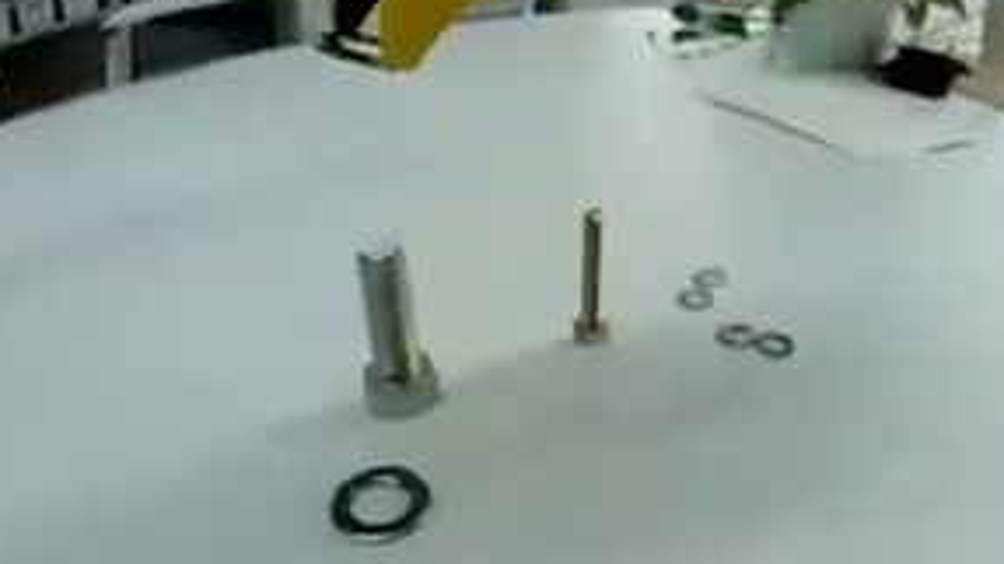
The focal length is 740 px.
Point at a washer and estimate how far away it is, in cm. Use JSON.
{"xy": [400, 481], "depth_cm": 26.7}
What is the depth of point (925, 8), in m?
0.90
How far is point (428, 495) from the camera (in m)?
0.26
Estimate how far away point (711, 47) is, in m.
0.92
